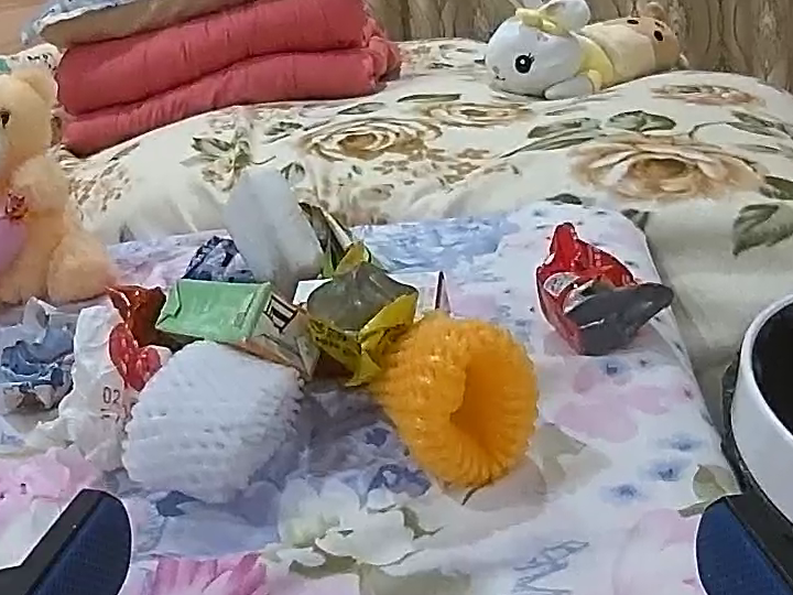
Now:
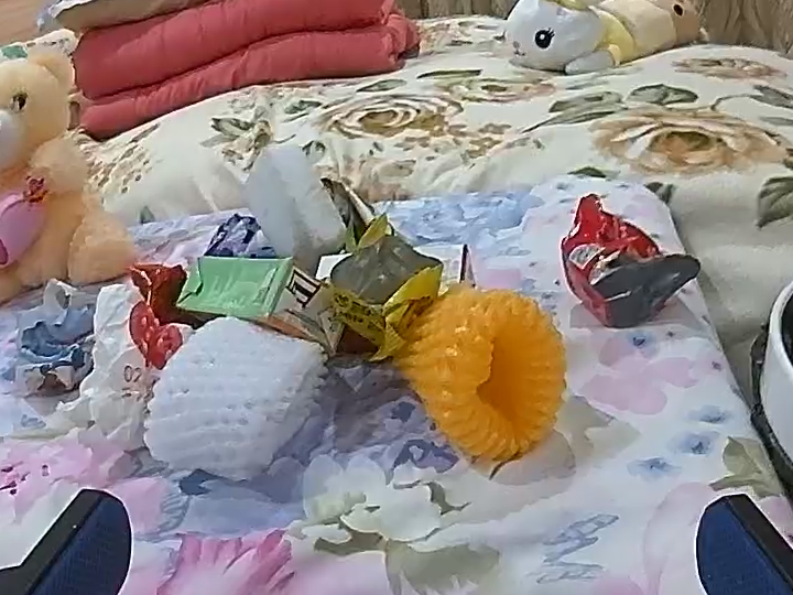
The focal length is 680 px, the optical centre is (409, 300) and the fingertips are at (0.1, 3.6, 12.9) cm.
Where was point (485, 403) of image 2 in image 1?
[458, 430]
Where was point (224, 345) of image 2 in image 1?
[202, 368]
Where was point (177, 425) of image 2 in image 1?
[155, 447]
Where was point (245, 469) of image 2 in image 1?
[221, 492]
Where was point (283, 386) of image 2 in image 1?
[259, 410]
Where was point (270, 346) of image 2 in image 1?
[247, 370]
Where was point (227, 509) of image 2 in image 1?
[203, 531]
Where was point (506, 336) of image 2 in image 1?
[479, 364]
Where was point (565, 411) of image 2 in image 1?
[537, 438]
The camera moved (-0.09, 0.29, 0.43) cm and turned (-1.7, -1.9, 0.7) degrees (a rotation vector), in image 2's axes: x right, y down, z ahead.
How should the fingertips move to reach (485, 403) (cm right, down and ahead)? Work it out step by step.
Match in image 1: (458, 430)
Lens distortion: small
Corrected for the turn = (458, 430) rotated by (1.7, 1.9, -0.7) degrees = (482, 409)
Disparity in y = 409 - 403 = 6 px, too small to triangulate
Depth ≈ 25.1 cm
Right of the camera = (x - centre x) · depth / focal length = (485 - 409) · 25.1 / 680 = 2.8 cm
Down from the camera = (y - centre y) · depth / focal length = (403 - 300) · 25.1 / 680 = 3.8 cm
From the fingertips = (right, down, depth) - fingertips = (2.8, 3.8, 25.1) - (0.1, 3.6, 12.9) = (2.7, 0.2, 12.2) cm
Between the fingers? no
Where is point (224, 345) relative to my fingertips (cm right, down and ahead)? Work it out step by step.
Match in image 1: (202, 368)
Lens distortion: small
Corrected for the turn = (202, 368) rotated by (1.7, 1.9, -0.7) degrees = (228, 349)
Disparity in x = 228 - 224 = 4 px, too small to triangulate
Depth ≈ 28.3 cm
Right of the camera ≈ -7.9 cm
Down from the camera ≈ 1.9 cm
From the fingertips = (right, down, depth) - fingertips = (-7.9, 1.9, 28.3) - (0.1, 3.6, 12.9) = (-8.0, -1.7, 15.4) cm
Between the fingers? no
